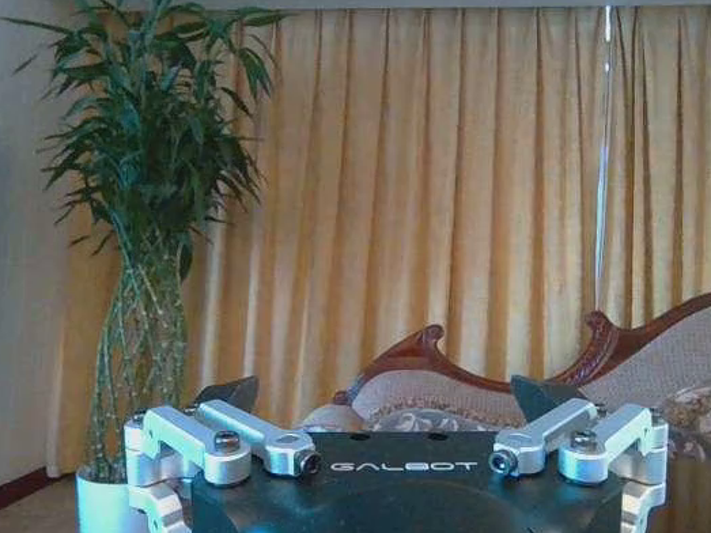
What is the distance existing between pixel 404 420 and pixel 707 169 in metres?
1.811

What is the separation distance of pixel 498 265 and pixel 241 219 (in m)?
1.215

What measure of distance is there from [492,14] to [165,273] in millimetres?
1860

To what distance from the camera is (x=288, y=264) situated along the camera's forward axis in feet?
8.239

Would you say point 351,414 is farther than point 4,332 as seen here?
No

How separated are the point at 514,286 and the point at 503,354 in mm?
308

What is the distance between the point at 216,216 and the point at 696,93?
224.6cm

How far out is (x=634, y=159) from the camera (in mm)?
2343

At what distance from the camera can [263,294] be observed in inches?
98.76

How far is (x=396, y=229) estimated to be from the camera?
2.451 m

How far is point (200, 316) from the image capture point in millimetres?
2530

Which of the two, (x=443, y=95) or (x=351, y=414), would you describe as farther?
(x=443, y=95)

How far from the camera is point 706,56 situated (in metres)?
2.349

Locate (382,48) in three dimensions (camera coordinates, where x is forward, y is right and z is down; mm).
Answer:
(2514, 129, -1034)

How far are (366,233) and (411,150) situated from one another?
0.436m

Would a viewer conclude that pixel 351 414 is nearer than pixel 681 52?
Yes

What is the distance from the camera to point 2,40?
217.0 centimetres

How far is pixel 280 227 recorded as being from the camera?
2525mm

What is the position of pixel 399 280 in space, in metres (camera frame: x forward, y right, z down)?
(2.432, 0.199, 0.064)

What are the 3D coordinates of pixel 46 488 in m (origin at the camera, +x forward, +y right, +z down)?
(2.476, -1.432, 1.032)

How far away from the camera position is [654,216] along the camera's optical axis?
232.7 cm
